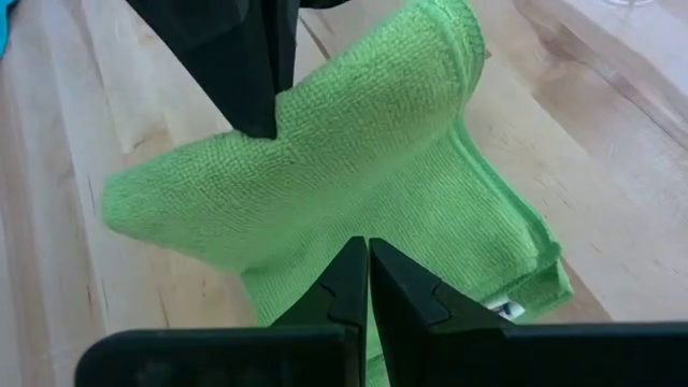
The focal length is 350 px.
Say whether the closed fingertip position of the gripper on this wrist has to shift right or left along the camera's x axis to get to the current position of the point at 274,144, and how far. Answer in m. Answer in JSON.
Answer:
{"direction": "left", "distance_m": 0.033}

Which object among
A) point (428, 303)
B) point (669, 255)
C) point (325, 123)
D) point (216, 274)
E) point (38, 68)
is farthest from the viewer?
point (38, 68)

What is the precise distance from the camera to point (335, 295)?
6.8cm

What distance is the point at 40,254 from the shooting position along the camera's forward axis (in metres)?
0.266

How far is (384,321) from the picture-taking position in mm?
88

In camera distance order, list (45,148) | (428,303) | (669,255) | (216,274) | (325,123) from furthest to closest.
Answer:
(45,148) → (216,274) → (669,255) → (325,123) → (428,303)

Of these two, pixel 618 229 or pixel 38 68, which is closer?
pixel 618 229

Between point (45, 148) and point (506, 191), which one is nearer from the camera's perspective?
point (506, 191)

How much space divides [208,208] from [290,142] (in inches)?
1.51

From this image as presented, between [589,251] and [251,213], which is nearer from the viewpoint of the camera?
[251,213]

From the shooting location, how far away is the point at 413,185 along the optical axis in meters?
0.192

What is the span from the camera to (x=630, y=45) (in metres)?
0.198

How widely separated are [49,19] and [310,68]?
0.312 metres

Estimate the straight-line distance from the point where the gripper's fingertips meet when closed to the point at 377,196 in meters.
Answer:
0.086

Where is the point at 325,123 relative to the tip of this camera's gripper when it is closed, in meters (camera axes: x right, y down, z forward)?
(-0.016, -0.041, 0.006)

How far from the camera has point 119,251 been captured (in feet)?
0.814

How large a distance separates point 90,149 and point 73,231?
0.225ft

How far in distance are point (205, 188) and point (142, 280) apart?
15.9 cm

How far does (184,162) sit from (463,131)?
0.497 feet

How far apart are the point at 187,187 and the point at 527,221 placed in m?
0.160

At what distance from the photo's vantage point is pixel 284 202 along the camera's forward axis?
0.443ft

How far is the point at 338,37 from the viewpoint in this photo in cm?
25.4

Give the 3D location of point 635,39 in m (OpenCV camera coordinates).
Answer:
(0.168, -0.088, 0.198)

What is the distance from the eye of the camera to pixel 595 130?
0.189 m

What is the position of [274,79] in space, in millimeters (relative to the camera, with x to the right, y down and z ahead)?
(-22, -38, 117)

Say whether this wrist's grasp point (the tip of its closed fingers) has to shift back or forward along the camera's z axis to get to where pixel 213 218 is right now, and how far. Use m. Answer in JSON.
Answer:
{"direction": "forward", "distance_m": 0.019}

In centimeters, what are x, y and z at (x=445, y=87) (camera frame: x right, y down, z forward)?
(3.4, -3.4, 11.5)
